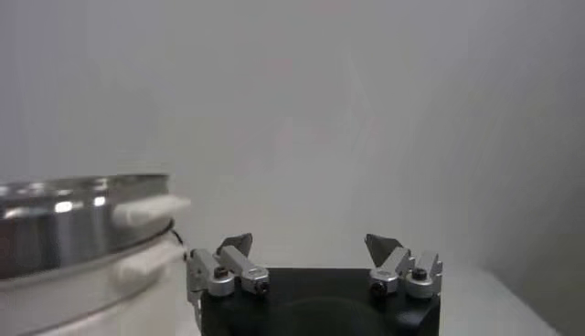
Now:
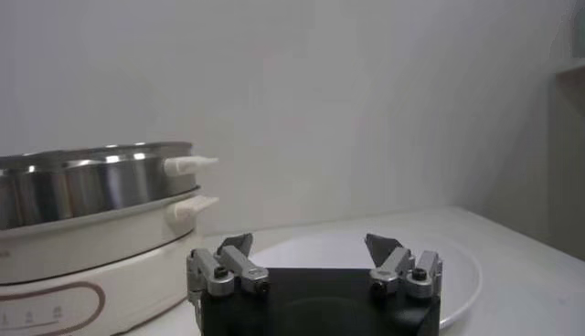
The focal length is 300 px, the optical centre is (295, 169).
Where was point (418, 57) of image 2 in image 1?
[459, 87]
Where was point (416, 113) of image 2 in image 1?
[449, 154]
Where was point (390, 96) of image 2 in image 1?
[420, 130]
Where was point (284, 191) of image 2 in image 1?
[286, 225]
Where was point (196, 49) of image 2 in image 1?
[205, 59]
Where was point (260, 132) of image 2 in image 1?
[265, 157]
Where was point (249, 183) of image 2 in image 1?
[249, 211]
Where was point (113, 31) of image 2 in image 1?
[124, 33]
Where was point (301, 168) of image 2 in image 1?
[306, 202]
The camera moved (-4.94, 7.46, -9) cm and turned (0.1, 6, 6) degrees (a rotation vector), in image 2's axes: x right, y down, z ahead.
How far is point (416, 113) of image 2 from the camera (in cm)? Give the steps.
Same point in image 1: (449, 154)
Lens distortion: small
Corrected for the turn = (449, 154) rotated by (-0.1, -6, -6) degrees = (409, 142)
Parallax in y = 142 - 113 = 29 px
Pixels from centre = 142 - 169 = -27 px
Depth = (focal length × move down - pixels from centre × move ahead) / parallax = (300 × 7.46 - (-27) × (-9)) / 29 = (2238 - 243) / 29 = 1995 / 29 = 68.8 cm
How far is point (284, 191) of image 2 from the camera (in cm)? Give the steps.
Same point in image 1: (286, 225)
Lens distortion: small
Corrected for the turn = (286, 225) rotated by (-0.1, -6, -6) degrees = (260, 228)
Parallax in y = 228 - 191 = 37 px
Pixels from centre = 228 - 169 = 59 px
Depth = (focal length × move down - pixels from centre × move ahead) / parallax = (300 × 7.46 - 59 × (-9)) / 37 = (2238 - (-531)) / 37 = 2769 / 37 = 74.8 cm
